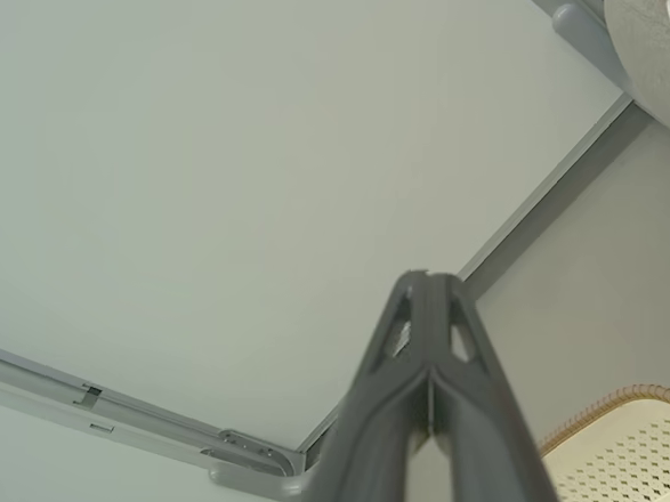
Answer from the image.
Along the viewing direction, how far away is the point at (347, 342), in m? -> Around 1.008 meters.
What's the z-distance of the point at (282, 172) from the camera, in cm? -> Approximately 83.0 centimeters.
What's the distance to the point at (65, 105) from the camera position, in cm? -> Estimated at 78.5 centimeters.
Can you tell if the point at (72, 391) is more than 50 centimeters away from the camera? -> yes
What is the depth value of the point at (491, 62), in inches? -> Estimated at 28.6 inches.
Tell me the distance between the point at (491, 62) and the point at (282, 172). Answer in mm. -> roughly 333 millimeters
